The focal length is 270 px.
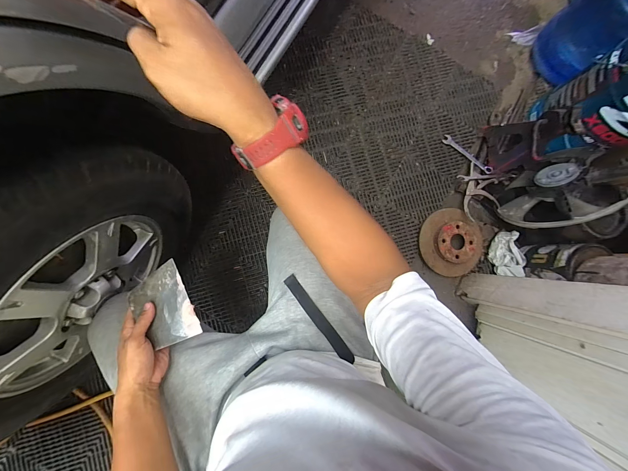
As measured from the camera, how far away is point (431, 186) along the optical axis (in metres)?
0.934

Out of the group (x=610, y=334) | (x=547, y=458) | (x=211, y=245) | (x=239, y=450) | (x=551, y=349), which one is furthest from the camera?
(x=211, y=245)

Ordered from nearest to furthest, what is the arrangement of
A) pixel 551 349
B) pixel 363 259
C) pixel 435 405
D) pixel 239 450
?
pixel 435 405, pixel 363 259, pixel 239 450, pixel 551 349

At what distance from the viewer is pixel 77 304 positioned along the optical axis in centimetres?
50.4

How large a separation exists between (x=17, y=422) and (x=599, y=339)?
109.1cm

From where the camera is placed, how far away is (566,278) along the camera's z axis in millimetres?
740

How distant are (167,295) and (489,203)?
97.9 cm

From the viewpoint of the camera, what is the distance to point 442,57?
977 millimetres

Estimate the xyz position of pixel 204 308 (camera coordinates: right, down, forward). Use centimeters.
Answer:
(-34.9, 23.3, 85.6)

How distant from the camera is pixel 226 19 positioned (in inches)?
18.63

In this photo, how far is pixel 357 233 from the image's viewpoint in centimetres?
29.1

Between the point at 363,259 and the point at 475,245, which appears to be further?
the point at 475,245

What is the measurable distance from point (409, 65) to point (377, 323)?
100.2 centimetres

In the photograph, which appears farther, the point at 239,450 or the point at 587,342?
the point at 587,342

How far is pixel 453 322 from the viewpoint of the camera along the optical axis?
272mm

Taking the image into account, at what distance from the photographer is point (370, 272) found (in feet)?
0.967

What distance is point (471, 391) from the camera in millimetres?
217

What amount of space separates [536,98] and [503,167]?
0.320m

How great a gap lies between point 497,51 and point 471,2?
0.211m

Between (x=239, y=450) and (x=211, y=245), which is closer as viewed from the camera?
(x=239, y=450)

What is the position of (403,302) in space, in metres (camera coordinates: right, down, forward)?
(0.093, 0.069, 0.278)

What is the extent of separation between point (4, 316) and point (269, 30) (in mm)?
748

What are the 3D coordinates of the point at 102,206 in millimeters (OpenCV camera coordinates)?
(-339, -46, 430)
